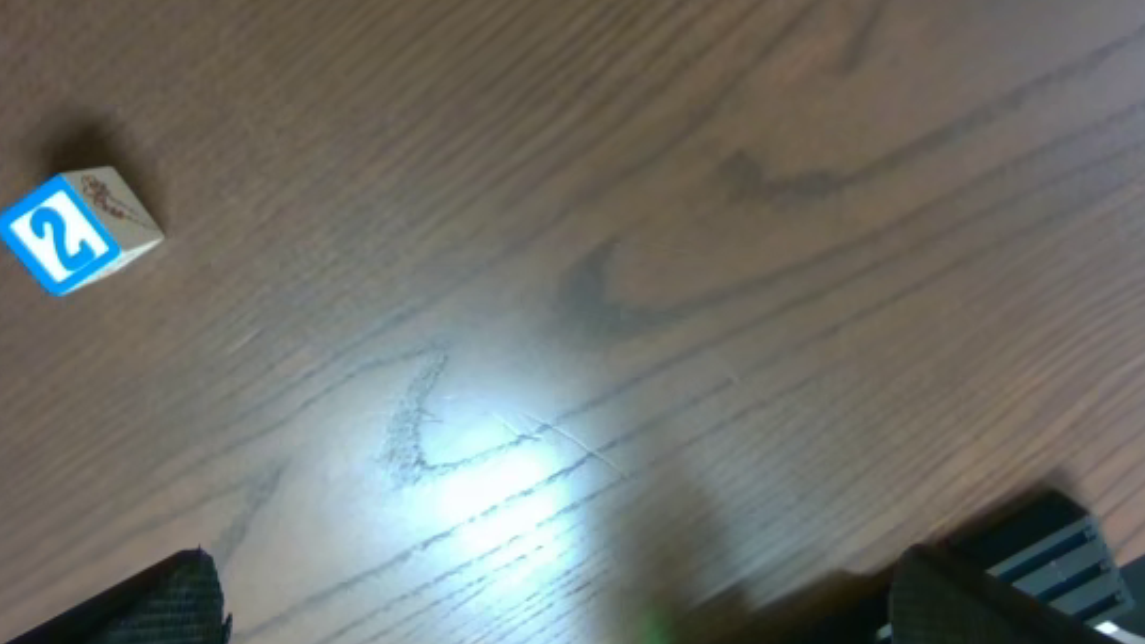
Along the camera's viewing axis, the block is 21.7 cm out.
Side to side, the width of the block is about 4.1 cm.
